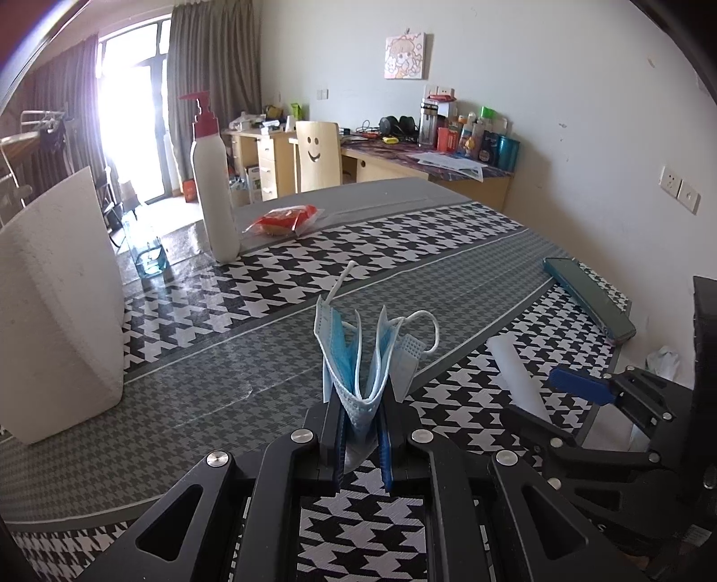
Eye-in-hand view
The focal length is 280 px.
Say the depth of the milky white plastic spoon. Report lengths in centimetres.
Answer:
I don't see the milky white plastic spoon anywhere in the frame.
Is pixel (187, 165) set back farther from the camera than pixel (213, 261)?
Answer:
yep
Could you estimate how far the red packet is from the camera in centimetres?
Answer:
About 32 centimetres from the camera.
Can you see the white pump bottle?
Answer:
yep
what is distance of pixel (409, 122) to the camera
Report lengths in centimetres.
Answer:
108 centimetres or so.
